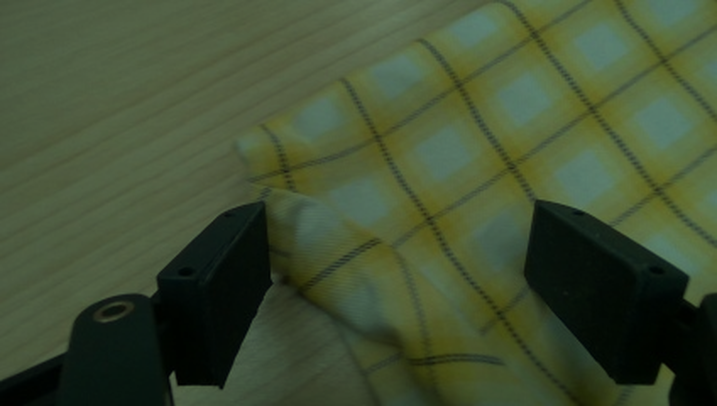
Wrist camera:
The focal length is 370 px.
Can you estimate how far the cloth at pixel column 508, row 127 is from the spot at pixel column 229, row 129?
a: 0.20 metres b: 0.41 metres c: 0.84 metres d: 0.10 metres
d
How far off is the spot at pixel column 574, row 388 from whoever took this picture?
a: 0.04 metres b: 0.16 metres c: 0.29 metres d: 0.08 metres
d
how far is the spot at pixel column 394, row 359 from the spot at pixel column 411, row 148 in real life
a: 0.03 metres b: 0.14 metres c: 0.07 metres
c
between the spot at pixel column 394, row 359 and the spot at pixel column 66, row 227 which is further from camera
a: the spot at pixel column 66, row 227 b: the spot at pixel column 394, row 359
a
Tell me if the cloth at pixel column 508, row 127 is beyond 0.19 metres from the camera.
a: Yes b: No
b
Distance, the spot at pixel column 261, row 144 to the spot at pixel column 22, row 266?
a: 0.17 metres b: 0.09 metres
b
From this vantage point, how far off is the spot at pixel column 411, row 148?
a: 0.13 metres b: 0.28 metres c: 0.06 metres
a
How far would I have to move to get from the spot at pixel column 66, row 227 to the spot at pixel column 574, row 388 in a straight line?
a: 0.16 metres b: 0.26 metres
a
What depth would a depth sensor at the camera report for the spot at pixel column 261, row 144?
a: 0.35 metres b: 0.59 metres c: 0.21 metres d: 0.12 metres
d
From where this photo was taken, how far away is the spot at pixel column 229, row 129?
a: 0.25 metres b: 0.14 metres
b
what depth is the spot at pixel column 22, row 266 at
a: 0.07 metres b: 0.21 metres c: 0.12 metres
c
